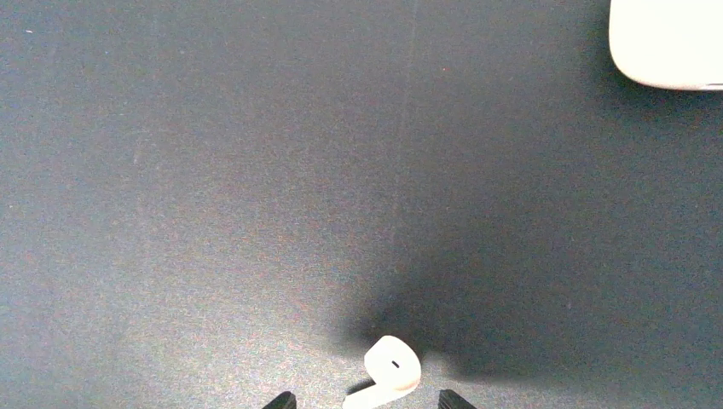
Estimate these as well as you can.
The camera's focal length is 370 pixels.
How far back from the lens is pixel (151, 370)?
Roughly 0.145 m from the viewpoint.
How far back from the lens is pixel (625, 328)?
Roughly 0.110 m from the viewpoint.
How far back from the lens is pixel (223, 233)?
Roughly 0.142 m from the viewpoint.
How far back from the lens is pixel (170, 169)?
Roughly 0.149 m from the viewpoint.
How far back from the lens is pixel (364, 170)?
Roughly 0.131 m from the viewpoint.
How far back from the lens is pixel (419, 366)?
Roughly 0.117 m from the viewpoint.
